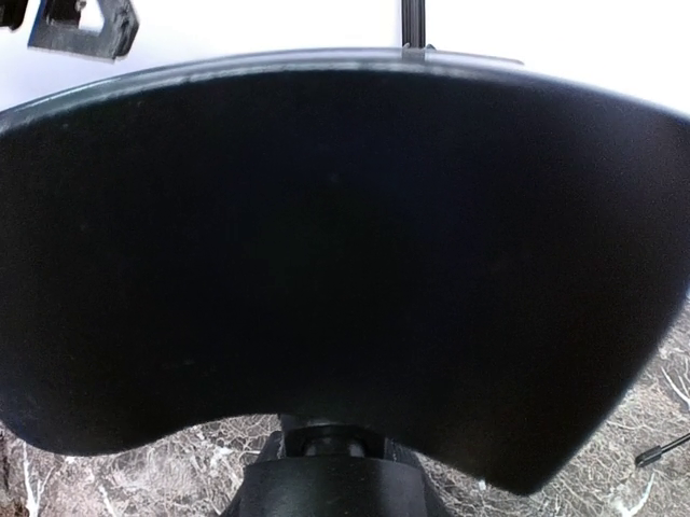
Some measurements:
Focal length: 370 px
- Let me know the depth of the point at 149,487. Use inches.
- Estimated at 7.9 inches.
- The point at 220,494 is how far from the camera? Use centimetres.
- About 20.2 centimetres from the camera.
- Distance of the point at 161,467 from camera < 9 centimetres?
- no
